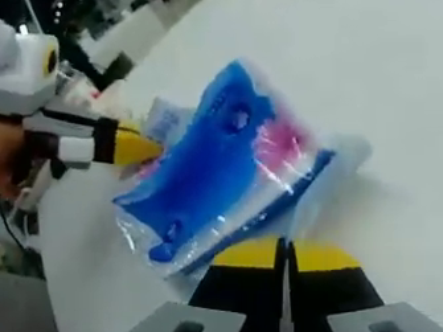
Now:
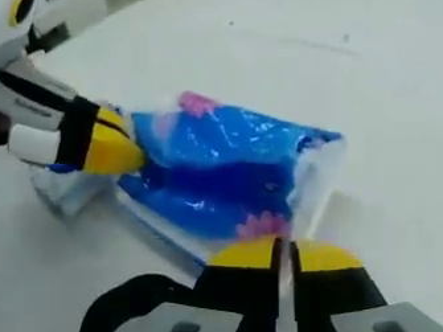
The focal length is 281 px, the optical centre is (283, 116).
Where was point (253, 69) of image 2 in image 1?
[426, 19]
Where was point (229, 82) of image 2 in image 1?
[411, 41]
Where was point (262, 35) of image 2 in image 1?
out of view
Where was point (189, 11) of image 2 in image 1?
out of view
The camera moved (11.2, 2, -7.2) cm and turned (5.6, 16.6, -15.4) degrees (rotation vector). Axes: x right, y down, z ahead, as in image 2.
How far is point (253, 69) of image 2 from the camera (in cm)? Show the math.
In image 1: (426, 19)
Lens distortion: too large to triangulate
Estimated depth ≈ 32.8 cm
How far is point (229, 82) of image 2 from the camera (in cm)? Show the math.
In image 1: (411, 41)
Lens distortion: too large to triangulate
Estimated depth ≈ 31.1 cm
